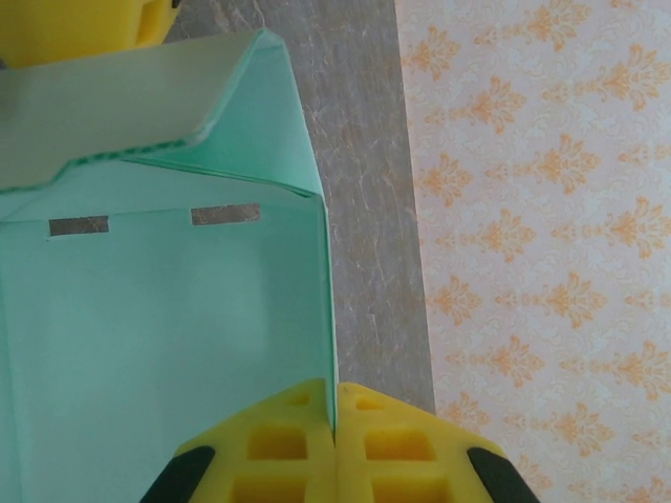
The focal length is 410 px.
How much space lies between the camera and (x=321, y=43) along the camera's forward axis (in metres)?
0.308

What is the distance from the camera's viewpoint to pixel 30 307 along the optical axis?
5.09 inches

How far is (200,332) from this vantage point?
12.9cm

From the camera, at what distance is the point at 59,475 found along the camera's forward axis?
13.0 cm

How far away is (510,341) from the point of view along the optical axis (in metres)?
0.465

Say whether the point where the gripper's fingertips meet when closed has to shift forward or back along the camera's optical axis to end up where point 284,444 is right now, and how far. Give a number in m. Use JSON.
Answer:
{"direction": "back", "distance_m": 0.021}

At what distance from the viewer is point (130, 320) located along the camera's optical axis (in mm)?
131

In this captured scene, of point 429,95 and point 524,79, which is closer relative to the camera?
point 524,79

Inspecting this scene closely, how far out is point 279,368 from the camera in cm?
12.1

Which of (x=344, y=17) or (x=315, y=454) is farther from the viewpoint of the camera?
(x=344, y=17)

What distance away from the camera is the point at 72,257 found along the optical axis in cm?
13.0

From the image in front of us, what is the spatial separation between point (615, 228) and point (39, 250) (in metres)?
0.463

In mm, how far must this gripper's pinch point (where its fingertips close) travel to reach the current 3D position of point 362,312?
252

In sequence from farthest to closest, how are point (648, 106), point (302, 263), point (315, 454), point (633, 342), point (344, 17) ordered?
point (633, 342) > point (648, 106) > point (344, 17) > point (302, 263) > point (315, 454)

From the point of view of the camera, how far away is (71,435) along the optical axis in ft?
0.431

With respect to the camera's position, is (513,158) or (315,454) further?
(513,158)

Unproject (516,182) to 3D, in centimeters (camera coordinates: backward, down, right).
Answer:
(-44.1, -7.1, 19.1)

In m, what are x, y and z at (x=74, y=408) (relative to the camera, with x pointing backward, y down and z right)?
(-0.132, 0.052, -0.086)

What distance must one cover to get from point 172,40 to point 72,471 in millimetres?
177

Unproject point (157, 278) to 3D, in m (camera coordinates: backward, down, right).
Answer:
(-0.130, 0.010, -0.058)

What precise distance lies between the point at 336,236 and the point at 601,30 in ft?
1.094

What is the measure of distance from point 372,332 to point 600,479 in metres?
0.319

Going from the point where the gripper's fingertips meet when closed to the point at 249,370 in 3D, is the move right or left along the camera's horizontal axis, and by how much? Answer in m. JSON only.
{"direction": "left", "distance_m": 0.028}

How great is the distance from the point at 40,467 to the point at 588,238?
0.460 meters

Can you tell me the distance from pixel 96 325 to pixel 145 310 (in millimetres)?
17

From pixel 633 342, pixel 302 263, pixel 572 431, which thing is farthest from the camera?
pixel 572 431

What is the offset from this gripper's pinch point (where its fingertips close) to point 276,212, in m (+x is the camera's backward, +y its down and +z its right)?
(-0.026, -0.046, -0.019)
